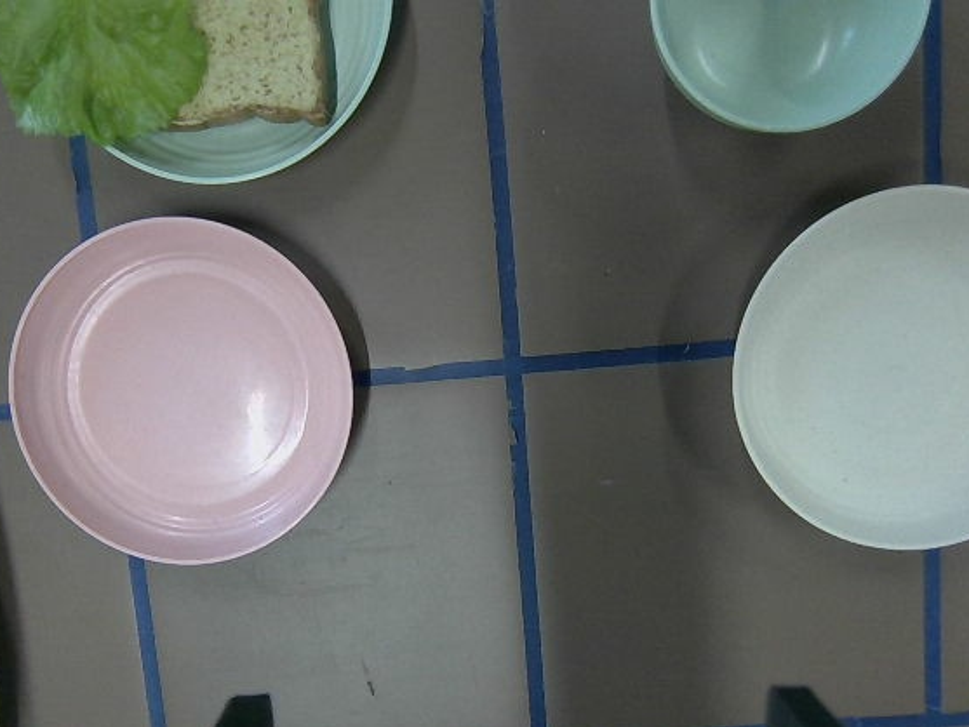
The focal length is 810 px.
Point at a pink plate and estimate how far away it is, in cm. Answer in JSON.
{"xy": [181, 366], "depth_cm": 48.2}
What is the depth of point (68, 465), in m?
0.481
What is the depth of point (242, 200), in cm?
47.2
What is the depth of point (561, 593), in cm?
49.5
